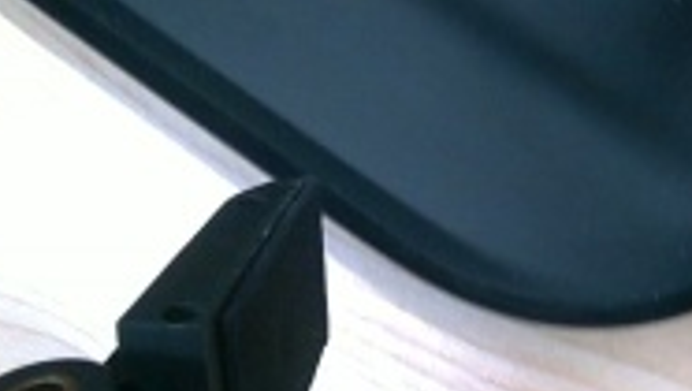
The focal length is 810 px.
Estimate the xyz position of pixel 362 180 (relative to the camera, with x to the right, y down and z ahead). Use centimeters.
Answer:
(0.6, -0.4, 22.7)

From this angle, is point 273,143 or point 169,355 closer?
point 169,355

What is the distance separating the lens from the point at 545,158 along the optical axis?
0.21 meters

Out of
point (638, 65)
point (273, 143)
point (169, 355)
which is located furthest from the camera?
point (273, 143)

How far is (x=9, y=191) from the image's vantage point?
25.3 centimetres

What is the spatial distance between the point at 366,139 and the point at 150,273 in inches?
2.86

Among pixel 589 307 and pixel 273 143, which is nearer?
pixel 589 307

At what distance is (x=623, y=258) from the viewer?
8.23 inches

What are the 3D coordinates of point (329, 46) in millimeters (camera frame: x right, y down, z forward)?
(-4, -41, 229)

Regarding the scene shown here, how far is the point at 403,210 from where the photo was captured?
224 mm

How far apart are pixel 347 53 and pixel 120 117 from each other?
0.223 ft

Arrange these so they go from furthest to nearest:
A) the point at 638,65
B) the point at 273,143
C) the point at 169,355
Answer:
1. the point at 273,143
2. the point at 638,65
3. the point at 169,355

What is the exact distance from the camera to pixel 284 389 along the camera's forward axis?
9.0 cm

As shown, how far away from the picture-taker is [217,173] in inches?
9.36

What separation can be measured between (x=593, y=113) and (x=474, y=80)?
0.03 metres

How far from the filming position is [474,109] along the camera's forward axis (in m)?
0.22

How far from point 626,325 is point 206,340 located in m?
0.16

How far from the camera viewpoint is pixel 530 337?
216mm

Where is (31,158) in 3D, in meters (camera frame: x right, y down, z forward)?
(-0.088, -0.011, 0.252)

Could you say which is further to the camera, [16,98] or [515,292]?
[16,98]

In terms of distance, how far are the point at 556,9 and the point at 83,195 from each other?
14.4cm

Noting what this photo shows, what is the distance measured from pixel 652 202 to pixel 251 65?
4.62 inches

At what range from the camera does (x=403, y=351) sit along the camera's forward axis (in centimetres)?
22.4
